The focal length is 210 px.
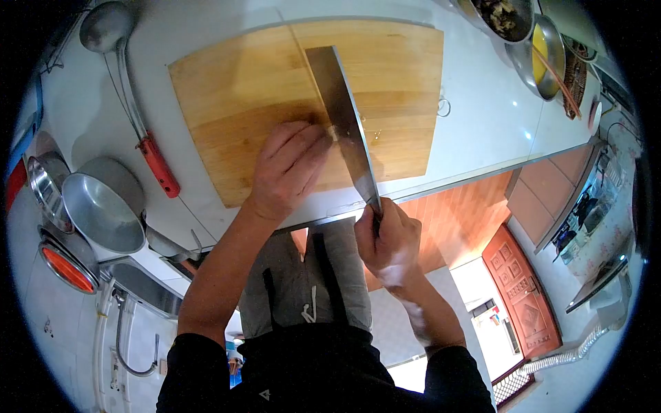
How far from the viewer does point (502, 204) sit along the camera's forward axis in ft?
5.558

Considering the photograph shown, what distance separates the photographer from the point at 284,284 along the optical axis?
0.487m

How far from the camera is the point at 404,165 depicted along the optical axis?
1.042 ft

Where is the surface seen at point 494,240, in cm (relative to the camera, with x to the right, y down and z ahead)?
(223.2, 45.6, 216.0)

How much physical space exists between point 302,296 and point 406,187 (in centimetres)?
33.4

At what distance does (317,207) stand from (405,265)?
0.637ft

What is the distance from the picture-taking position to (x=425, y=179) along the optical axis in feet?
1.203

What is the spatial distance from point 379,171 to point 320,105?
144 millimetres

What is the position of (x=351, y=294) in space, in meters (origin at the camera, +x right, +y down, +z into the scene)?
(0.061, 0.227, 0.518)

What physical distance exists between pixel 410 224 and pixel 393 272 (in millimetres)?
63

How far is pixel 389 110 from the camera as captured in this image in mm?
246

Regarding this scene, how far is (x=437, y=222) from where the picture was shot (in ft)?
5.834

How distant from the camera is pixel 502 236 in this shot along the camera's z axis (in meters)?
1.976

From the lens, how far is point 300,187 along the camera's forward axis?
0.728 feet

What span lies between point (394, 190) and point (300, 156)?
21.2cm

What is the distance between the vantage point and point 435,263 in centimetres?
229.2

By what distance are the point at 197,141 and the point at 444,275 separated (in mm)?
2696

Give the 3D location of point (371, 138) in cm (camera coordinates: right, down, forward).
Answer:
(5.9, -9.3, 27.7)
